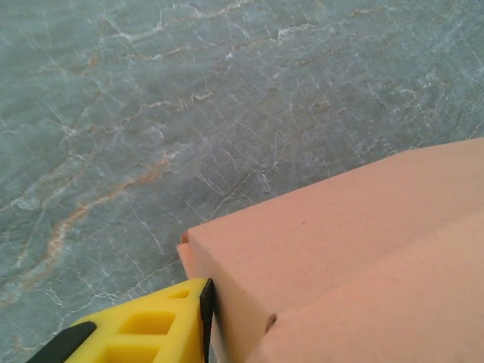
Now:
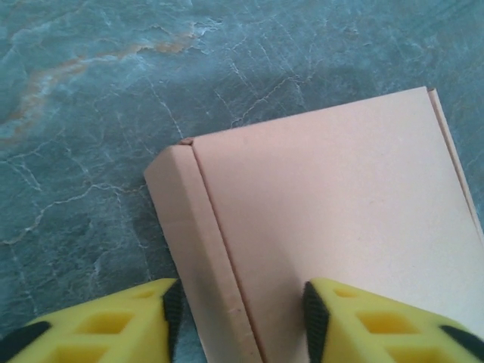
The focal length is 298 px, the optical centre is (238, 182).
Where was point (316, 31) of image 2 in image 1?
[281, 118]
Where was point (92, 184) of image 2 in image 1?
[94, 294]
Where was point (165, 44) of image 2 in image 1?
[144, 175]
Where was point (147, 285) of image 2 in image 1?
on the gripper
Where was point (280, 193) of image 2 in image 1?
hidden
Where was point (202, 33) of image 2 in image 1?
[172, 157]
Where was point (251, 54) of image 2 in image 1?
[216, 160]
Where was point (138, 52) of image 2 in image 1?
[123, 189]
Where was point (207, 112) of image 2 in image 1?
[179, 221]
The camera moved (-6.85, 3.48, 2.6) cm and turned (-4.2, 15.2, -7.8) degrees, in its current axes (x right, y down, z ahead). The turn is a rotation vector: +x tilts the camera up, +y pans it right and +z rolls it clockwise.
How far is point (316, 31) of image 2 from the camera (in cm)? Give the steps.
Match in image 1: (281, 118)
Lens distortion: small
Corrected for the turn = (281, 118) rotated by (4.2, -15.2, 7.8) degrees = (212, 96)
Disparity in x = 212 - 316 = -104 px
Pixels from centre = 212 - 238 = -26 px
Depth = (focal length * move right - pixels from centre * move ahead) / disparity = (298 * (-6.85) - (-26) * 2.6) / (-104) = (-2041.3 - (-67.6)) / (-104) = -1973.7 / (-104) = 19.0 cm
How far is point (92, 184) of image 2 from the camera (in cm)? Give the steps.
Match in image 1: (94, 294)
Lens distortion: small
Corrected for the turn = (94, 294) rotated by (4.2, -15.2, 7.8) degrees = (-31, 259)
Disparity in x = -31 - 92 = -123 px
Pixels from centre = -31 - 238 = -269 px
Depth = (focal length * move right - pixels from centre * move ahead) / disparity = (298 * (-6.85) - (-269) * 2.6) / (-123) = (-2041.3 - (-699.4)) / (-123) = -1341.9 / (-123) = 10.9 cm
